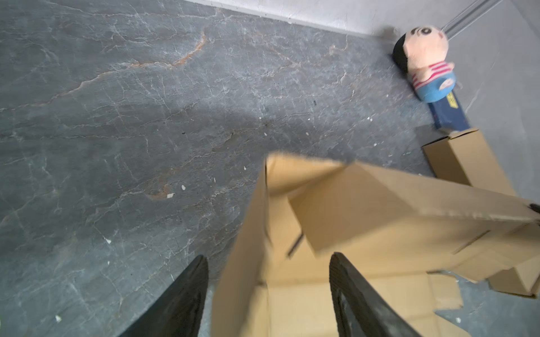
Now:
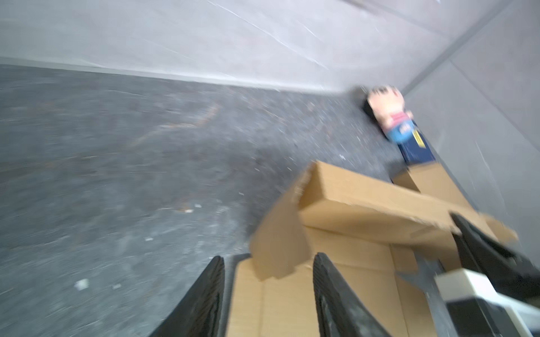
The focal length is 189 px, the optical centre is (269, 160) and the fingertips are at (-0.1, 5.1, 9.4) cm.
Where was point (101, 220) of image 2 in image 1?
[23, 216]
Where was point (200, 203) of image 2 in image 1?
[187, 183]
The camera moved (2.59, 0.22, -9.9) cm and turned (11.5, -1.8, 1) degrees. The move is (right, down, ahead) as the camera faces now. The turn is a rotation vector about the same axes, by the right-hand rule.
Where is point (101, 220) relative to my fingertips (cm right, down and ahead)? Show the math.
Match in image 1: (23, 216)
Lens distortion: small
With the camera's turn undone = (23, 216) rotated by (-11.5, 1.8, -1) degrees = (20, 262)
Shift in x = 20 − 101 = -81 px
Pixels from centre = 20 − 269 = -249 px
Depth = (focal length × move right − pixels from centre × move ahead) / shift = (189 × 2.59 − (-249) × (-9.9)) / (-81) = (489.51 − 2465.1) / (-81) = -1975.59 / (-81) = 24.4 cm
Right of the camera ≈ -21.7 cm
Down from the camera ≈ 7.4 cm
From the fingertips = (right, down, depth) − fingertips = (-21.7, 7.4, 24.4) − (-0.1, 5.1, 9.4) = (-21.6, 2.3, 15.0) cm
Would the fingertips close on that exact spot? no
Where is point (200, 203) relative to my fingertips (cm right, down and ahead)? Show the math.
Match in image 1: (187, 183)
Lens distortion: small, but non-square pixels can throw off triangulation
Estimated depth ≈ 29.7 cm
Right of the camera ≈ -10.8 cm
Down from the camera ≈ 6.4 cm
From the fingertips = (right, down, depth) − fingertips = (-10.8, 6.4, 29.7) − (-0.1, 5.1, 9.4) = (-10.7, 1.3, 20.3) cm
Would the fingertips close on that exact spot? no
